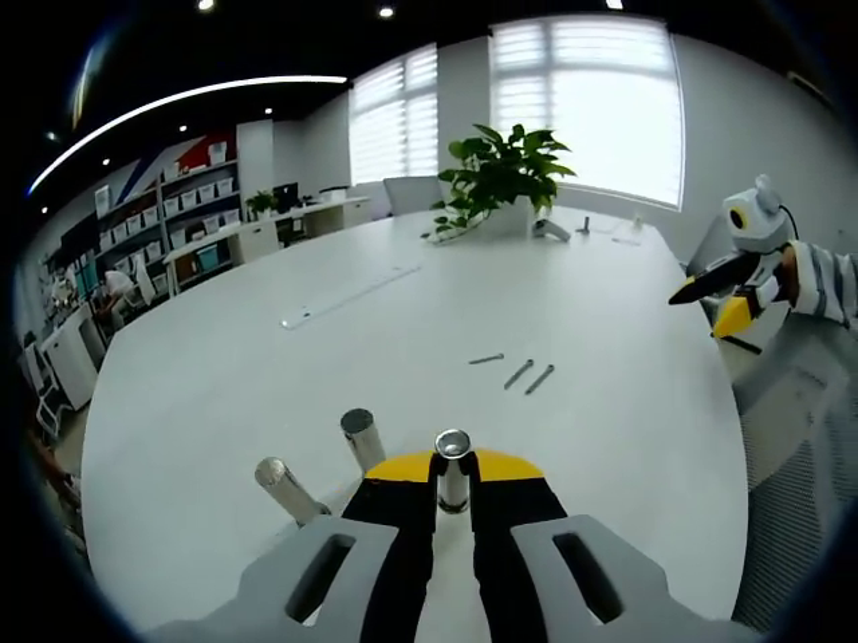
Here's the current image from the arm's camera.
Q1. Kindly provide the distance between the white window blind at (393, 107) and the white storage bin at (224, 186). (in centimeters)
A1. 302.9 centimetres

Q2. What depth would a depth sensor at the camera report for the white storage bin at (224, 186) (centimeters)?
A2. 314.9 centimetres

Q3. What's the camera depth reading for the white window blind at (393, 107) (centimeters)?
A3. 279.5 centimetres

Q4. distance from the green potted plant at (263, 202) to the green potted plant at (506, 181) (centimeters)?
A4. 289.8 centimetres

